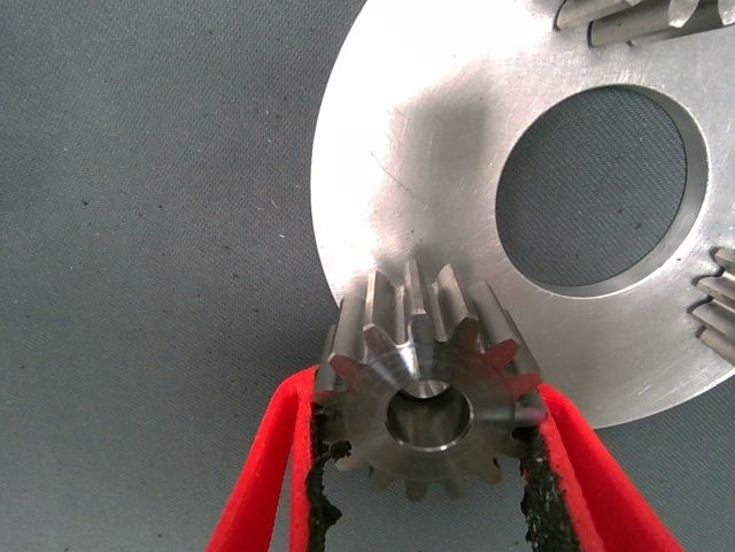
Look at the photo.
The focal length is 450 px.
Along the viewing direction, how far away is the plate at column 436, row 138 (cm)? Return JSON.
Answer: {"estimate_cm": 10}
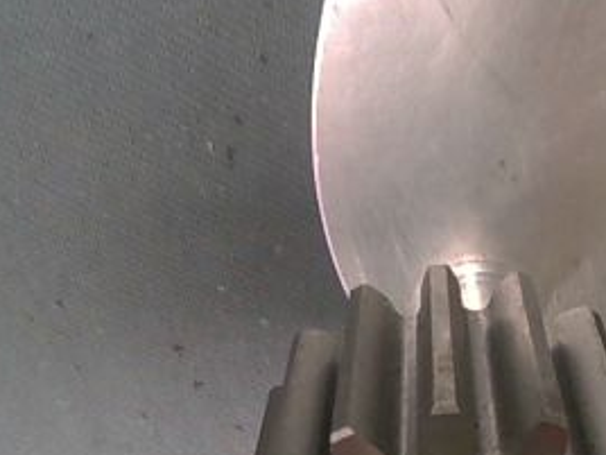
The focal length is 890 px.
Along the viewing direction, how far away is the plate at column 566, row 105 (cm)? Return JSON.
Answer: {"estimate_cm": 11}
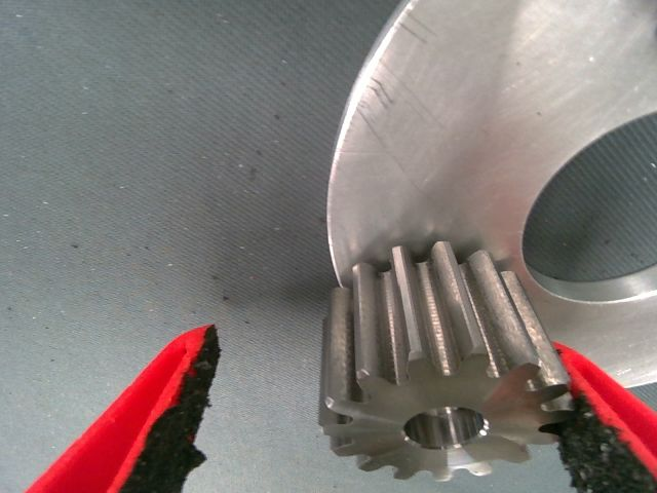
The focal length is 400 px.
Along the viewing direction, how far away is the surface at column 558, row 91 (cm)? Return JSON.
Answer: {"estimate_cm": 7}
